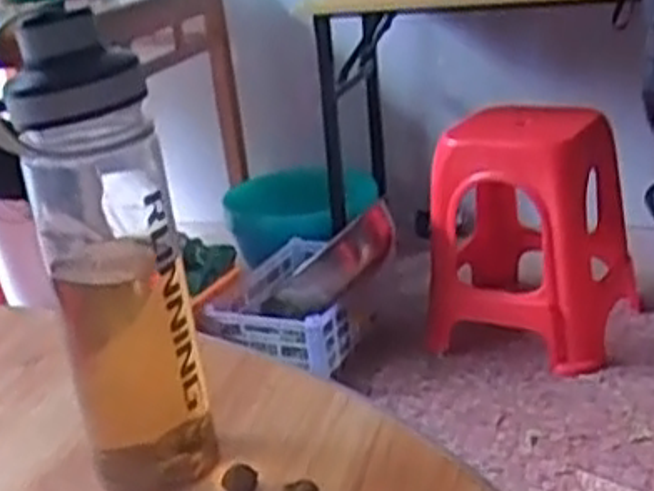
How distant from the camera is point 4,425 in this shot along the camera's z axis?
64.6 cm

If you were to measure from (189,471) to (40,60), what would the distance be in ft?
0.756

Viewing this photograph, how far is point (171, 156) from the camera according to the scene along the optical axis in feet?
8.415

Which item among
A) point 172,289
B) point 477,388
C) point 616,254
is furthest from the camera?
point 616,254

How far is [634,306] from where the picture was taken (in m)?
2.129

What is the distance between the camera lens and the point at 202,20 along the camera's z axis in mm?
2363

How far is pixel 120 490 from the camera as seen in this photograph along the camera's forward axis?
1.849 ft

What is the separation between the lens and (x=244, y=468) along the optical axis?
1.805 ft

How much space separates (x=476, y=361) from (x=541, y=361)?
0.423ft

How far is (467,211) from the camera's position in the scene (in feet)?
8.029

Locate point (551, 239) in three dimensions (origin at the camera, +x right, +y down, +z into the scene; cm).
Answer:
(42.6, -1.1, 195.0)

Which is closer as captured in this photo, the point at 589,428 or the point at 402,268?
the point at 589,428

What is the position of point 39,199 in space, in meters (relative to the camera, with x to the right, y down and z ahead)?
(-0.144, -0.023, 0.522)

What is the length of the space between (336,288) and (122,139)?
4.971 ft

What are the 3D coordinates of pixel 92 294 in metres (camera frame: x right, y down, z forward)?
(-0.118, 0.025, 0.525)

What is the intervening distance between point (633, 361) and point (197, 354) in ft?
5.397

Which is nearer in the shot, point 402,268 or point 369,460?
point 369,460

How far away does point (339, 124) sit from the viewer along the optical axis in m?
2.264

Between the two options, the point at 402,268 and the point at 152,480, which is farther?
the point at 402,268

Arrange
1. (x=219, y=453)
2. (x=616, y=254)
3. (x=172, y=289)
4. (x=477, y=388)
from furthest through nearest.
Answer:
(x=616, y=254)
(x=477, y=388)
(x=219, y=453)
(x=172, y=289)

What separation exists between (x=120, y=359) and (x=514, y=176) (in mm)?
1401

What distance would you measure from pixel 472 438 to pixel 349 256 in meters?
0.419

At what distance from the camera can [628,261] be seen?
7.280 feet
